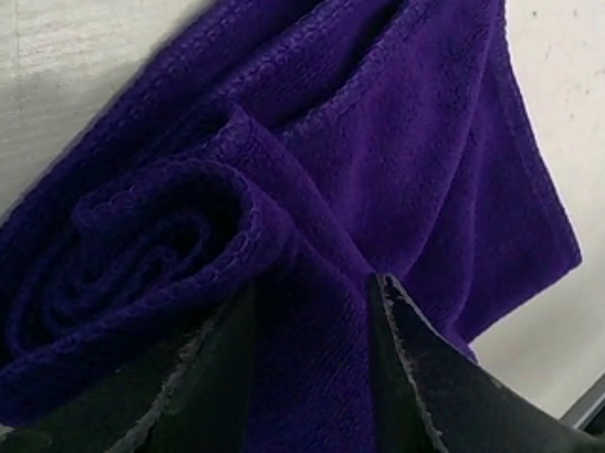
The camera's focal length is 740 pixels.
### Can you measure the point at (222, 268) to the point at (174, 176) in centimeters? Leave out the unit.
2.0

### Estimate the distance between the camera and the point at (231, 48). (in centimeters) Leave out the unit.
15.2

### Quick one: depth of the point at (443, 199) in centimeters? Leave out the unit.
19.6

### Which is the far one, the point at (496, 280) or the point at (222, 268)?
point at (496, 280)

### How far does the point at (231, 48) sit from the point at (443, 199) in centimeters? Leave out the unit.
7.5

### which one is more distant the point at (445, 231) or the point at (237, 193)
point at (445, 231)

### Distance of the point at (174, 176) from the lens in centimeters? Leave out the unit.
13.6

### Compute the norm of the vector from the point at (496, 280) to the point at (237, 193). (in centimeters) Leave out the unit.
13.3

